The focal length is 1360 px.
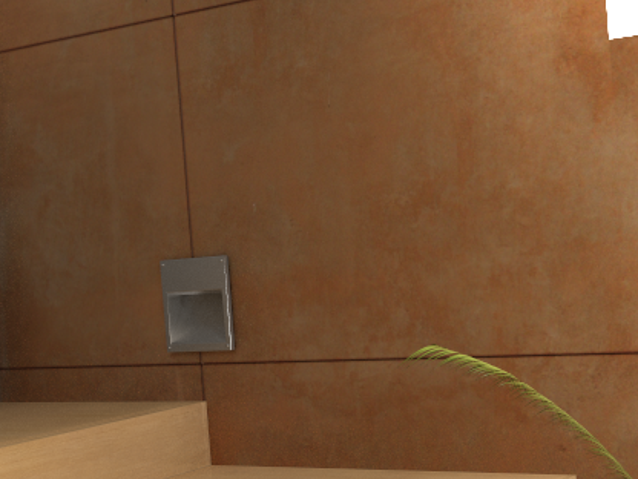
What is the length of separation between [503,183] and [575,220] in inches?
7.8

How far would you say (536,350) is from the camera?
3.29 metres

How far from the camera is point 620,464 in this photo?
113 inches

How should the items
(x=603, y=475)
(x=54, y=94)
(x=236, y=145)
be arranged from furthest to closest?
(x=54, y=94) → (x=236, y=145) → (x=603, y=475)

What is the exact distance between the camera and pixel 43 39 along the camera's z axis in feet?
13.2

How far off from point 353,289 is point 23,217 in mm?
1158

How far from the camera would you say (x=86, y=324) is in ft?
13.1

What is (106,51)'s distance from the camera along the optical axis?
3.92 m

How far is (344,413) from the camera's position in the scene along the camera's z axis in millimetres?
3556

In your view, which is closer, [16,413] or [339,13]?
[339,13]

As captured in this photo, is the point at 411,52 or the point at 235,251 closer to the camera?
the point at 411,52

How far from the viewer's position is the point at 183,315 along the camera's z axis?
3.84m

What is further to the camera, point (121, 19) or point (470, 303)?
point (121, 19)

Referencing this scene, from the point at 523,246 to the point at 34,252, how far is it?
1560mm

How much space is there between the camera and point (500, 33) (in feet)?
10.9

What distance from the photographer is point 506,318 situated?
131 inches

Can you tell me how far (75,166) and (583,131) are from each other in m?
1.53

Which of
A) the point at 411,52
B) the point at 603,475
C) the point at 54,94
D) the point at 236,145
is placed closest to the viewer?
the point at 603,475

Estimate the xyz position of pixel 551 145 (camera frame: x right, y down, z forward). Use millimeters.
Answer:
(540, -219, 3255)

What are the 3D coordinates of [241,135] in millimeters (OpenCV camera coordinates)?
(-211, -279, 3690)

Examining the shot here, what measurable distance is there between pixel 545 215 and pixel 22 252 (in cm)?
167

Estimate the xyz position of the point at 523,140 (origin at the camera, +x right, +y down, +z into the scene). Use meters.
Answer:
(0.48, -0.23, 3.29)

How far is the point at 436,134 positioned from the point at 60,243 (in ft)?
4.13
